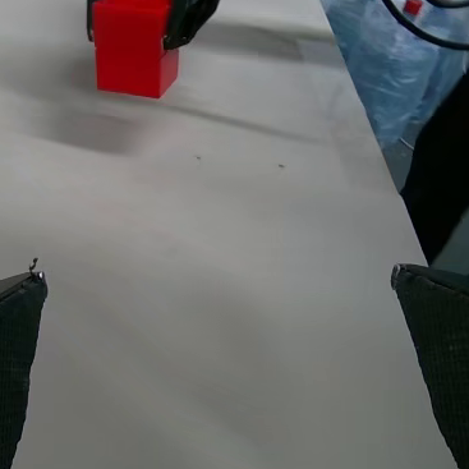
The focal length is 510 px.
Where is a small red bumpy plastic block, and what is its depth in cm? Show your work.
Location: (134, 64)
Edge pixels: (95, 43), (163, 37)
Size in pixels = √((163 - 95)² + (43 - 37)²) = 68 px
Real size ≈ 3.1 cm
Depth = focal length · real size / size in pixels = 510 · 3.1 / 68 = 23.2 cm
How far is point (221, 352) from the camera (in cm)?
16.9
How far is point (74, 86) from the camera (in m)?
0.29
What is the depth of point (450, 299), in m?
0.08
